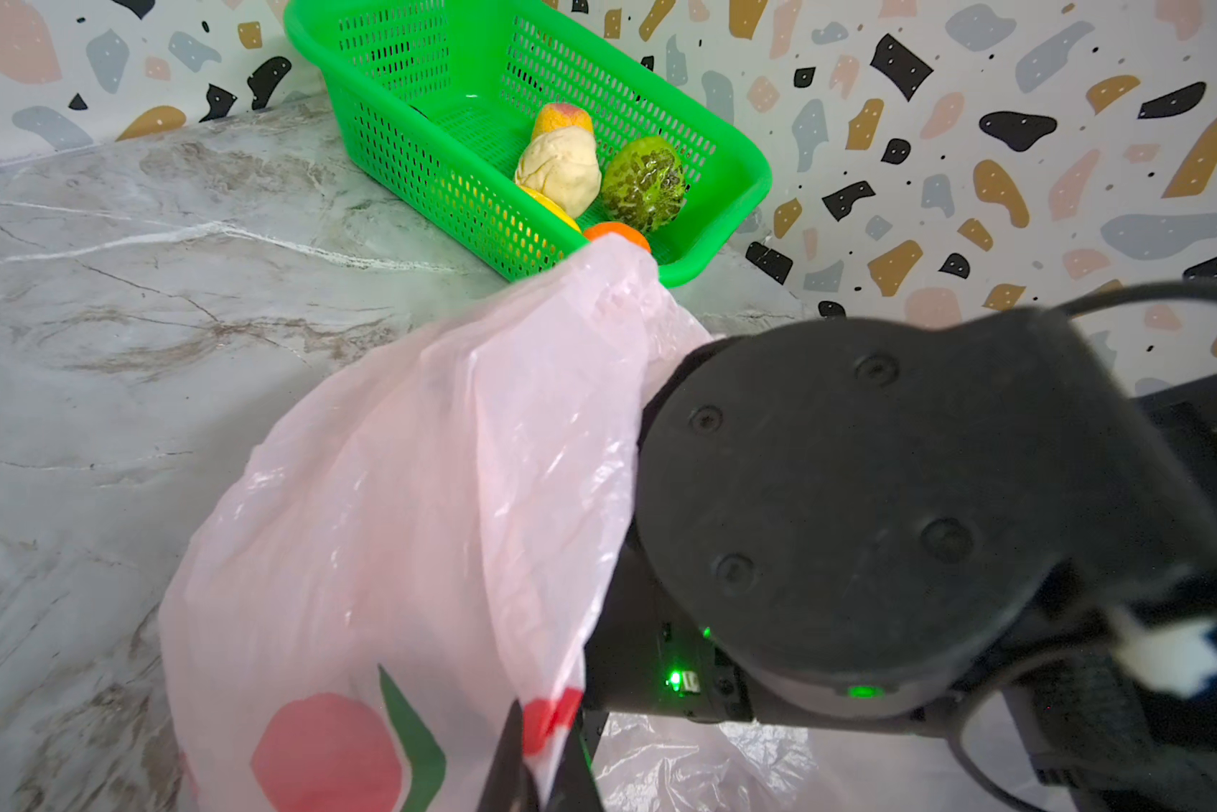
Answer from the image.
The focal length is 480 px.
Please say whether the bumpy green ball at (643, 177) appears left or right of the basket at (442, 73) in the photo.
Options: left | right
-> right
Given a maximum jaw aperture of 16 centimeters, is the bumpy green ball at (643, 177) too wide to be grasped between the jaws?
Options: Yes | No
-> No
